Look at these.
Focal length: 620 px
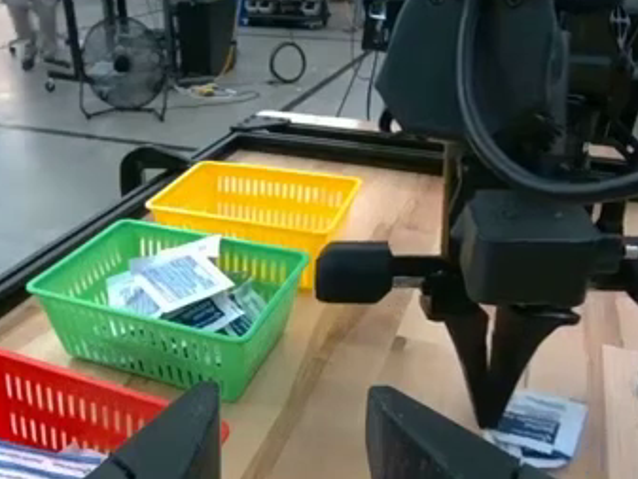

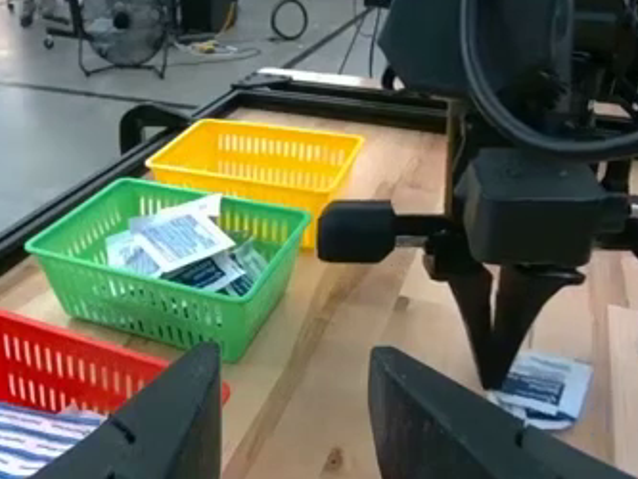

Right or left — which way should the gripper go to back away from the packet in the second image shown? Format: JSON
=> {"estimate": "left"}
